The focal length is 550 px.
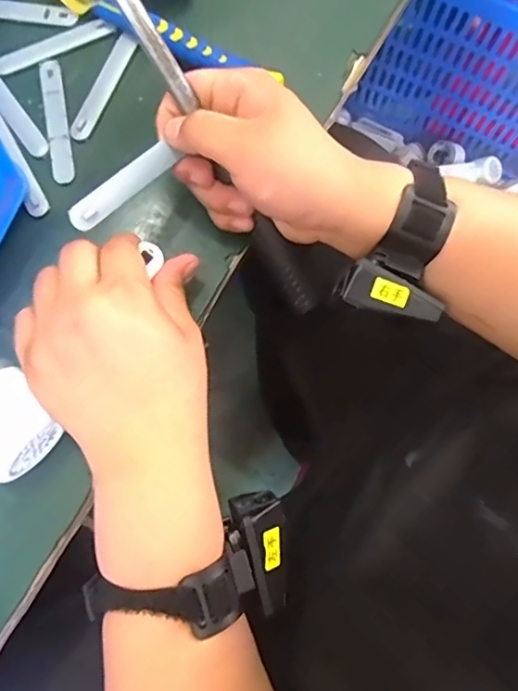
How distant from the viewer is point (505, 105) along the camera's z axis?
101.3 cm

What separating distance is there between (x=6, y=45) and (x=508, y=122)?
3.027ft

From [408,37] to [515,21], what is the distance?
19.8cm

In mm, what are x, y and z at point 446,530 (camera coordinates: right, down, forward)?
(103, 102, 299)

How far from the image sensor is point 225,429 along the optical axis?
108.7 cm

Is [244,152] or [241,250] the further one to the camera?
[241,250]

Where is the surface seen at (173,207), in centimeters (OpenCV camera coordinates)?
(-6.1, -9.8, 39.2)

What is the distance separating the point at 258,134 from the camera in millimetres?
309

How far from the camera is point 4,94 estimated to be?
1.334 ft

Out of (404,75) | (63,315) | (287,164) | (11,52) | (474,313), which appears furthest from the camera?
(404,75)

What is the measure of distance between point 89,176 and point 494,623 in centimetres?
37.1

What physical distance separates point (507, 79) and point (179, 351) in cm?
92.6

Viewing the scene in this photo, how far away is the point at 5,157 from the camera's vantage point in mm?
359

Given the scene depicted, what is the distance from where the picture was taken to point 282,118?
321 millimetres

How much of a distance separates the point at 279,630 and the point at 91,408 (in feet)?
0.58

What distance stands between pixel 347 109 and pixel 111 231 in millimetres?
927

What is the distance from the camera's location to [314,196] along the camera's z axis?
32.2cm

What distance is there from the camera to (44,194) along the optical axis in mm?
393

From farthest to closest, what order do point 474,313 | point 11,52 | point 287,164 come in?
point 11,52, point 474,313, point 287,164

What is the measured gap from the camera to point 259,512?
1.046 ft

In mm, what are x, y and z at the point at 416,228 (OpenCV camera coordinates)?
(95, -70, 333)
